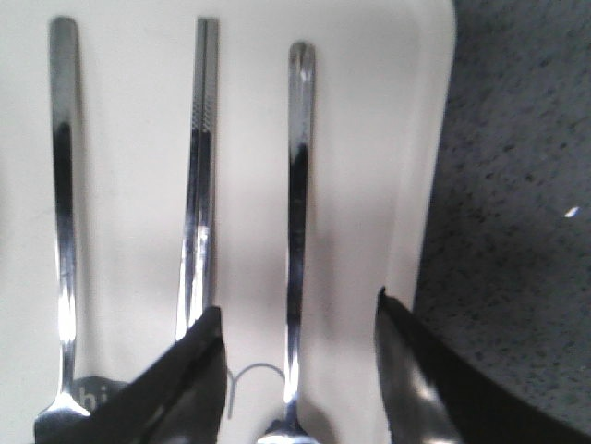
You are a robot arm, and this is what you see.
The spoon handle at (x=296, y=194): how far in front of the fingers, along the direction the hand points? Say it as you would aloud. three inches
